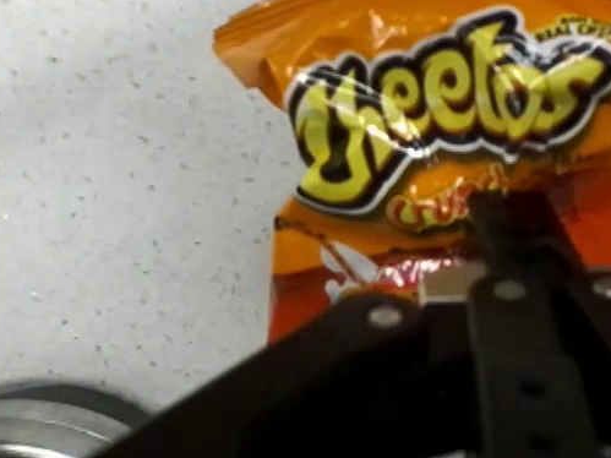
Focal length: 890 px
Q: Work out how far the snack bag at (462,104) is from the camera's viewpoint. Answer in cm.
A: 14.9 cm
Q: Given the surface at (269,391) and the surface at (185,20), return the one closer to the camera.
A: The surface at (269,391)
Q: Is it more than 50 cm from the camera to the surface at (97,178)?
A: No
Q: What's the depth to the surface at (125,105)? Answer in cm.
A: 27.9 cm
Q: Which is more close to camera, the surface at (590,21) or the surface at (168,196)?
A: The surface at (590,21)
Q: How far into the scene is the surface at (370,225), counting from the camera? Answer in cm.
A: 16.2 cm
Q: How far is the surface at (168,196) located from the snack bag at (462,104)? Answer in cm.
A: 16.0 cm
